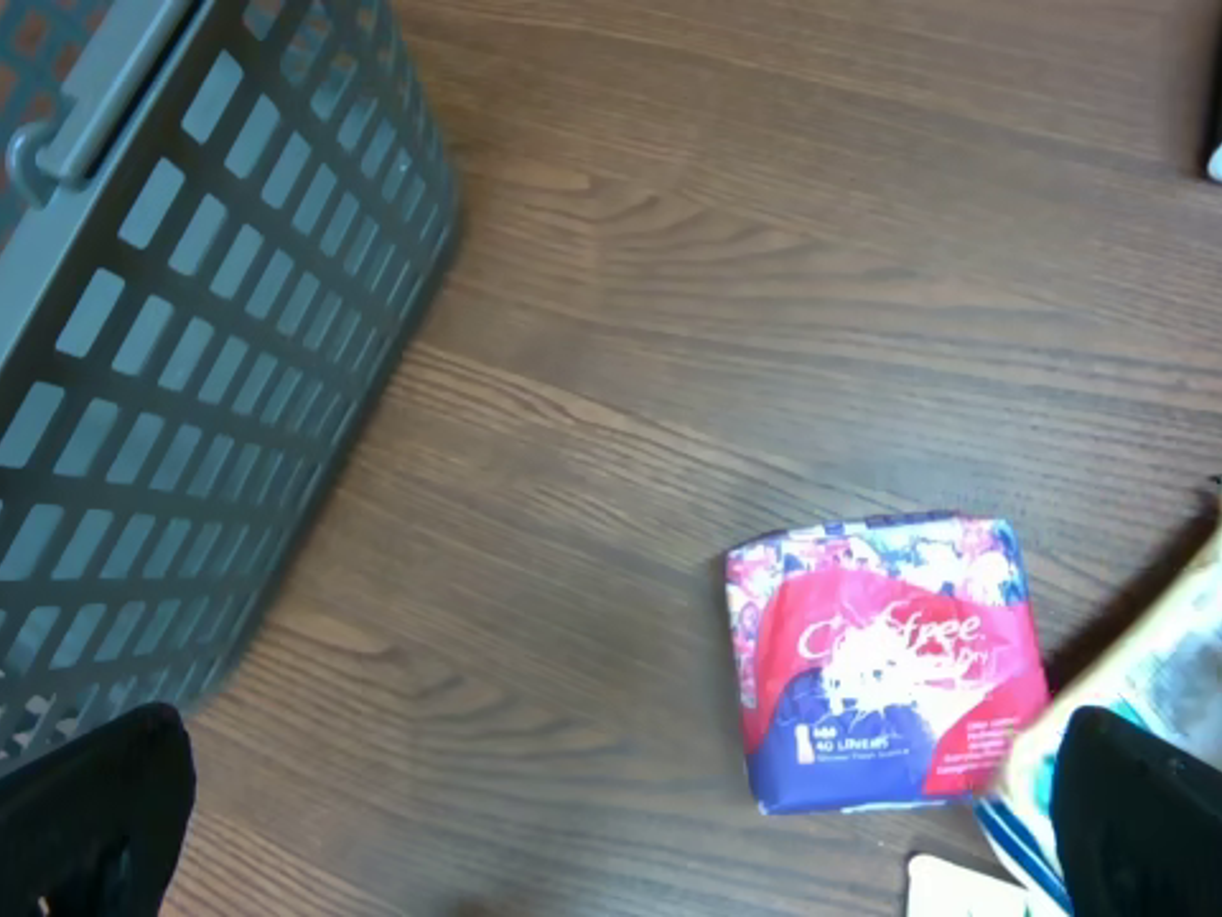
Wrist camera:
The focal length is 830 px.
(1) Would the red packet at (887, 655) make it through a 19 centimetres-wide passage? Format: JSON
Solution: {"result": true}
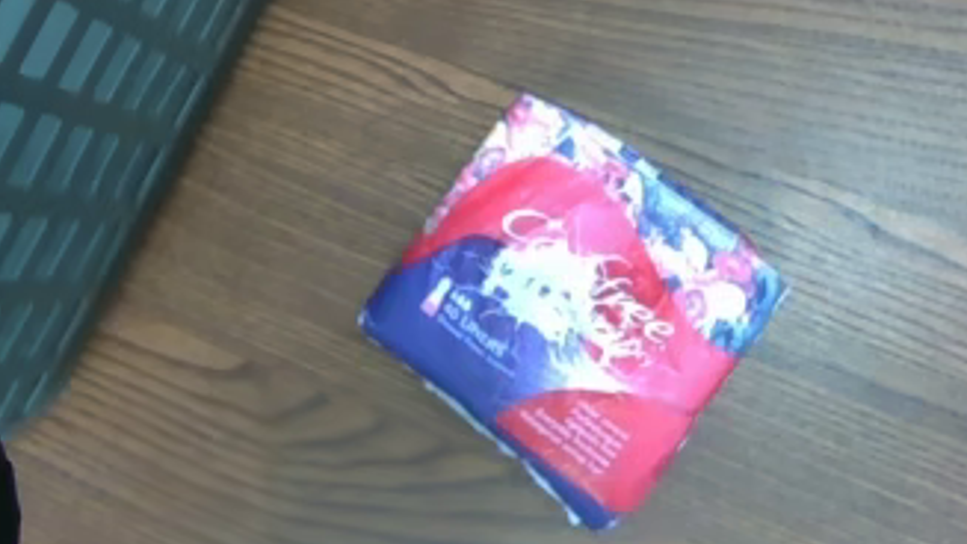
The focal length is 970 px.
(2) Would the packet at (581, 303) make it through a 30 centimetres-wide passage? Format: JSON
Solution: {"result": true}
